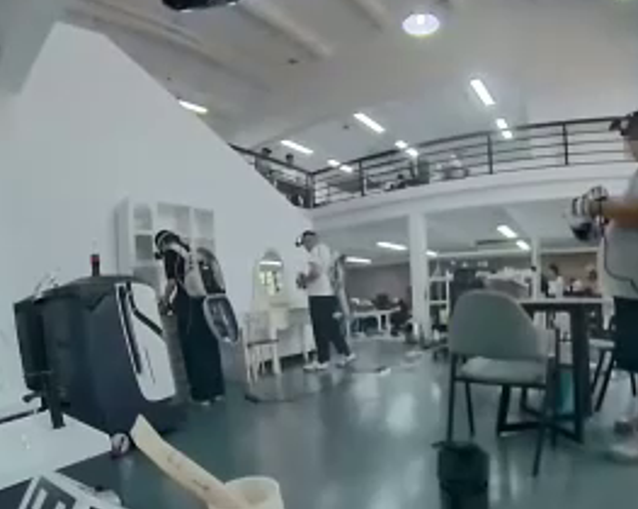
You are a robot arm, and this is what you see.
Prompt: At what distance from the camera does the spot at pixel (x=588, y=124) appear?
a. 8.0 feet
b. 16.8 feet
Response: b

Prompt: Assess if the spot at pixel (x=437, y=435) is at a larger distance from the camera than the spot at pixel (x=513, y=197).
a. Yes
b. No
Response: b

Prompt: Is the spot at pixel (x=401, y=466) in front of the spot at pixel (x=197, y=132), as seen from the camera?
a. Yes
b. No
Response: a

Prompt: Depth of the spot at pixel (x=204, y=427) from the viewer?
a. 7.8 feet
b. 1.4 feet
c. 4.4 feet
d. 2.5 feet
Response: a

Prompt: Compute the depth of the spot at pixel (x=185, y=170) in camera coordinates.
a. 28.7 feet
b. 13.6 feet
Response: b

